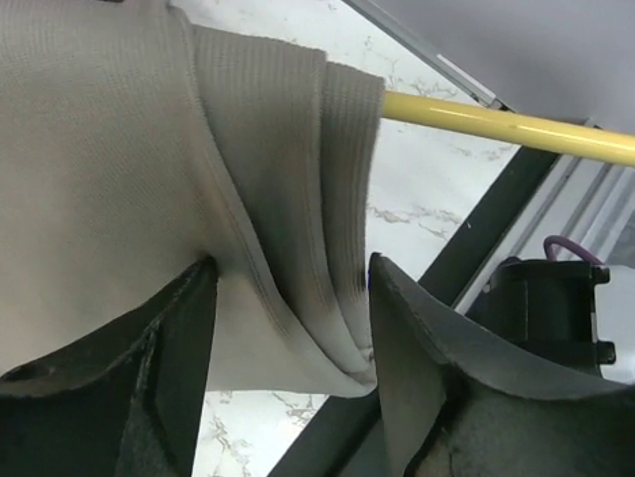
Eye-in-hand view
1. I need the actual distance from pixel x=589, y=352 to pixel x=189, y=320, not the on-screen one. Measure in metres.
0.270 meters
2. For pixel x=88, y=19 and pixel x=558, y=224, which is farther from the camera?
pixel x=558, y=224
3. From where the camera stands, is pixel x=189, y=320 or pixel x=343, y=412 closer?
pixel x=189, y=320
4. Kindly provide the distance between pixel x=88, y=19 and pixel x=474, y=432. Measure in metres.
0.108 meters
